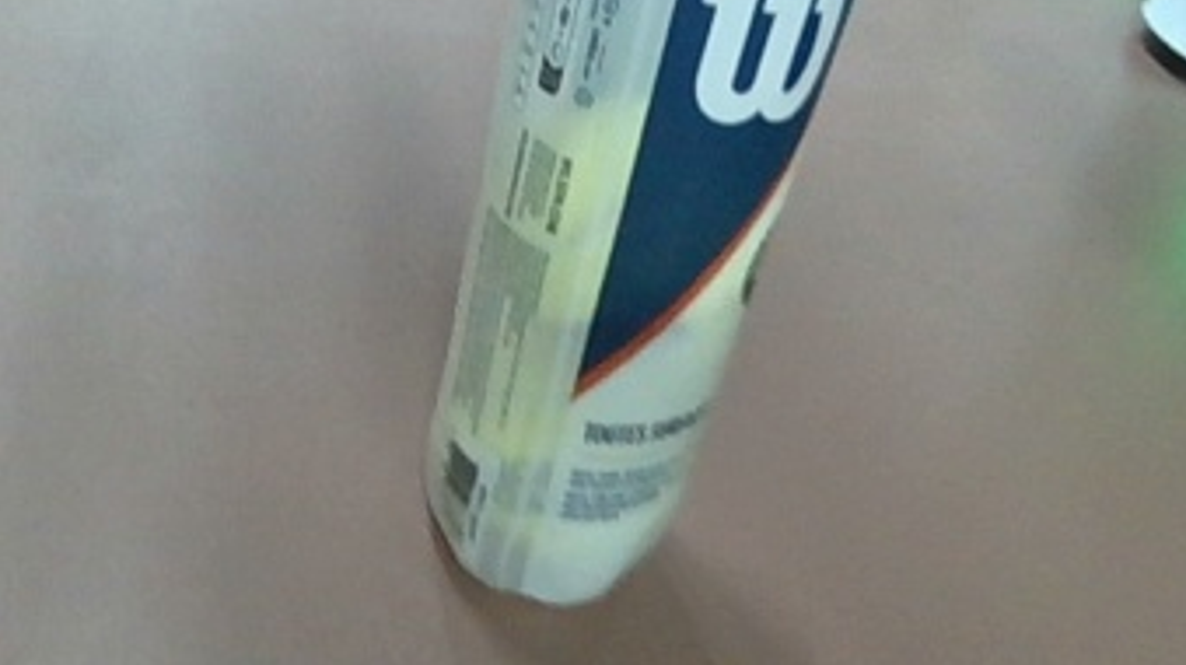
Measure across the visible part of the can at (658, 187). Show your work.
Physical span ~ 7.0 cm
Edges: (488, 158), (781, 208)
Apparent span = sqrt((781 - 488)**2 + (208 - 158)**2) = 297 px
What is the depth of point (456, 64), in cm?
62.1
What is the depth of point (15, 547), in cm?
37.1
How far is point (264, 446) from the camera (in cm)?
42.0
